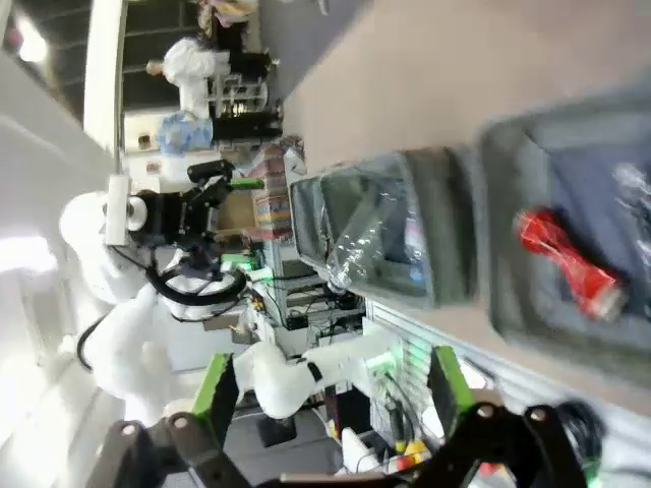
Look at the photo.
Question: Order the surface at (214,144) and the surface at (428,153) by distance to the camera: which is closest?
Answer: the surface at (428,153)

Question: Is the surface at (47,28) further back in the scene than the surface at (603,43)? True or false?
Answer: true

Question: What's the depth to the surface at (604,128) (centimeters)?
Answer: approximately 26 cm

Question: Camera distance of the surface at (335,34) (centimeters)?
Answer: approximately 246 cm

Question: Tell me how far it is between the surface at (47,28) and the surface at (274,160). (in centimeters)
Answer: approximately 553 cm

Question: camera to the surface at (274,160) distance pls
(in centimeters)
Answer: approximately 220 cm

